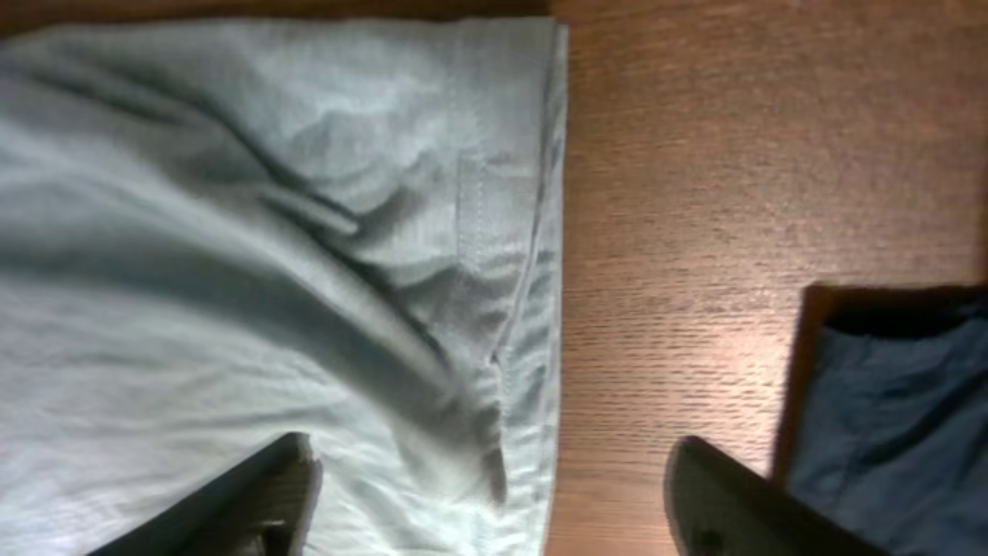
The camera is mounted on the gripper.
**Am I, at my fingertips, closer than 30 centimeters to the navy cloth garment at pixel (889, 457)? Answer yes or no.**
yes

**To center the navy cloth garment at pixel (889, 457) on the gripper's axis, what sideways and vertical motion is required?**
right: 12.5 centimeters; down: 4.5 centimeters

